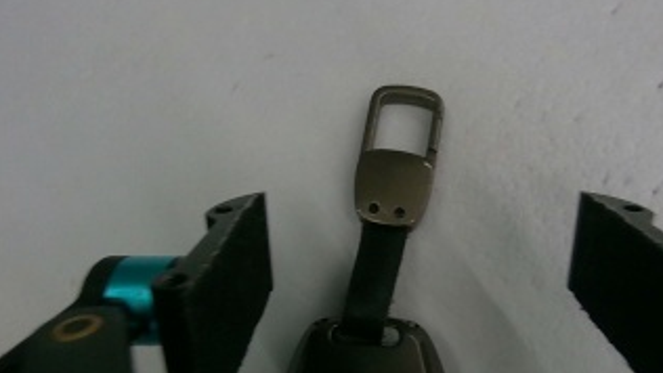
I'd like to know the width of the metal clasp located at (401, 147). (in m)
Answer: about 0.02 meters
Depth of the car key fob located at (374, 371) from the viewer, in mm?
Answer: about 99 millimeters
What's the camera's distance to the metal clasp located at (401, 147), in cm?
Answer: about 13 centimeters
